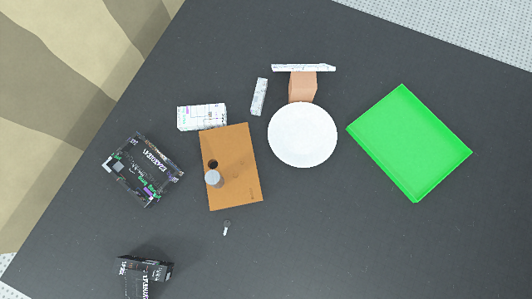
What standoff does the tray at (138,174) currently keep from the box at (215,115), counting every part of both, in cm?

8

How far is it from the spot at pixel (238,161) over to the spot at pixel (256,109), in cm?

15

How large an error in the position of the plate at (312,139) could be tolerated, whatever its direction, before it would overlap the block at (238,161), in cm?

4

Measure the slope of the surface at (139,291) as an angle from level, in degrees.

33

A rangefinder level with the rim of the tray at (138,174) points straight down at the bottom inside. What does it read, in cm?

3

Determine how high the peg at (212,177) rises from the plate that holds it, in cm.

7

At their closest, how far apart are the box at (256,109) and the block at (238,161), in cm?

3

